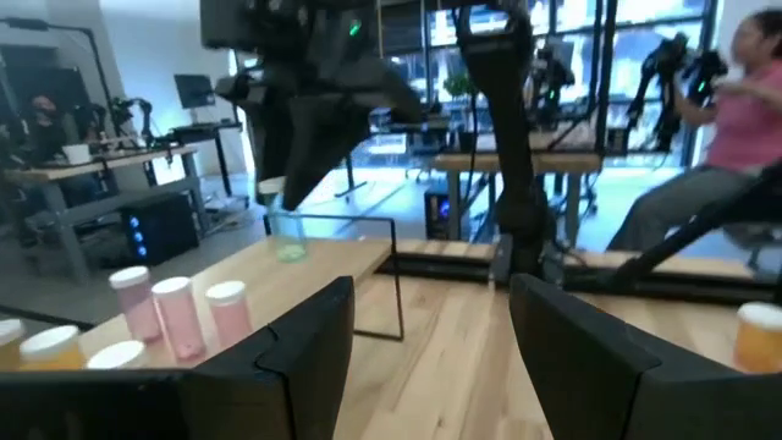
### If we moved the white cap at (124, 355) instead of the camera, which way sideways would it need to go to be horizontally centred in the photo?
Right.

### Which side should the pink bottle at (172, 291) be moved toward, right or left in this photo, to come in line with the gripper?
Right.

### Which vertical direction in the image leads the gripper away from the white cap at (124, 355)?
Up.

